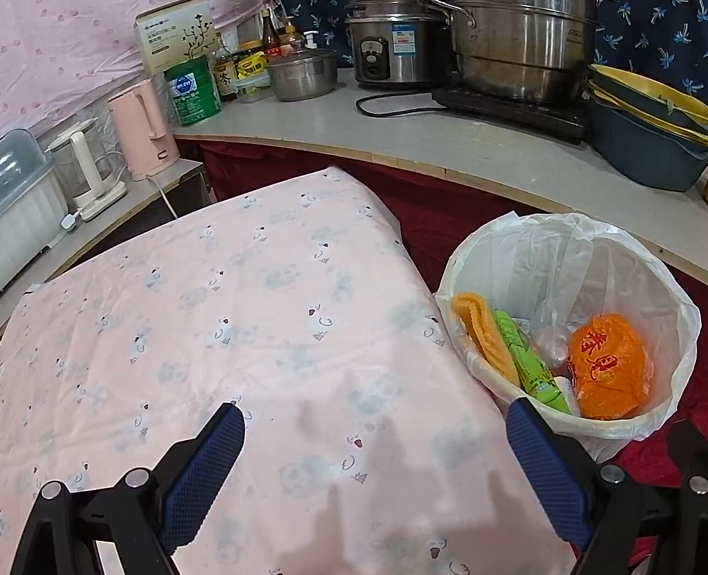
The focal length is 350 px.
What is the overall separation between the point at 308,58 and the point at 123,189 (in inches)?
21.10

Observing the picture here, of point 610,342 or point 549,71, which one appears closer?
point 610,342

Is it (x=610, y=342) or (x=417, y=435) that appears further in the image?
(x=610, y=342)

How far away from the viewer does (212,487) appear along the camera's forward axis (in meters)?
0.082

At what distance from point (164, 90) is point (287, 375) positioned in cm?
92.3

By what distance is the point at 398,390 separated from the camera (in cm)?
23.7

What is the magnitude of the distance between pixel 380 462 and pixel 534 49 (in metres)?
0.590

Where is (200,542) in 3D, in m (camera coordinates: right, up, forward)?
(-0.106, -0.167, 0.171)

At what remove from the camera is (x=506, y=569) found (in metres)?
0.137

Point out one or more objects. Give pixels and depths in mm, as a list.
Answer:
- pink tablecloth [213, 332]: 306 mm

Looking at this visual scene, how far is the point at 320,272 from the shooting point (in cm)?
34.0

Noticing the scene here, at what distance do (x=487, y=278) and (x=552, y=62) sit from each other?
396 mm

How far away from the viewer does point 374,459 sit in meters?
0.204

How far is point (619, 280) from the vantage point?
303 millimetres

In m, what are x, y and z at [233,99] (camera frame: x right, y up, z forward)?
(-0.389, 0.600, 0.955)

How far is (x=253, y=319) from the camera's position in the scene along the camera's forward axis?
31.2cm

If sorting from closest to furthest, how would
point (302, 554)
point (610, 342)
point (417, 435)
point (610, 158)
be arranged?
point (302, 554) < point (417, 435) < point (610, 342) < point (610, 158)

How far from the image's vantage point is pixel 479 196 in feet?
1.397
